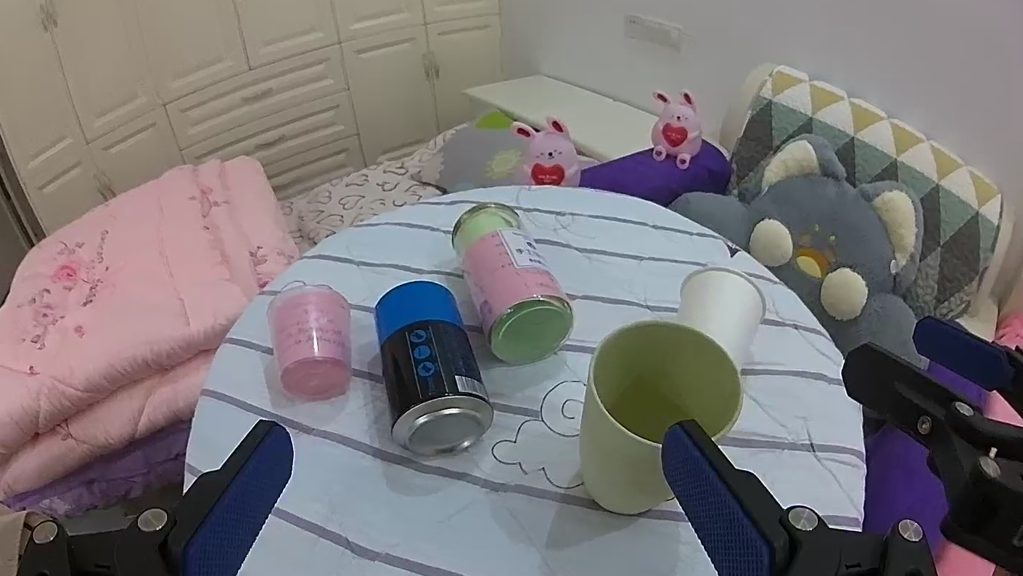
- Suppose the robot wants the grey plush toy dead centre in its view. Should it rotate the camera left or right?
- right
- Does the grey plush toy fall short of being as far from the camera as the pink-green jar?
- no
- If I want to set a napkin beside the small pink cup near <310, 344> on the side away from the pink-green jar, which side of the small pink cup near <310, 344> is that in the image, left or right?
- left
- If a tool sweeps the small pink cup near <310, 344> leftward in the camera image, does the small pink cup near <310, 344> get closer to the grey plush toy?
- no
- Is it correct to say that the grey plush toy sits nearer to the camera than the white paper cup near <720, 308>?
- no
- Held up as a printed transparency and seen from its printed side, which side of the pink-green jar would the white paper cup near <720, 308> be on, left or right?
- right
